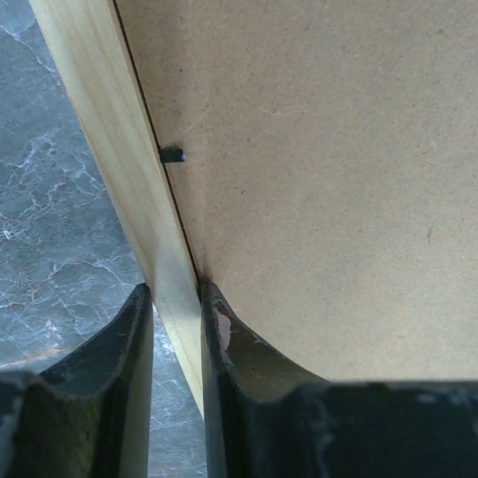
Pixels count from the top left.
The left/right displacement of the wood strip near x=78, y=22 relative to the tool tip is 2.1 cm left.
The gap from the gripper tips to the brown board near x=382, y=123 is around 8.2 cm.
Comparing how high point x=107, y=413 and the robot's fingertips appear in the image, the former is lower.
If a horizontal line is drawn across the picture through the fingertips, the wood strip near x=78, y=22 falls above it.
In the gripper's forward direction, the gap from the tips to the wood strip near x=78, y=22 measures 1.5 cm.
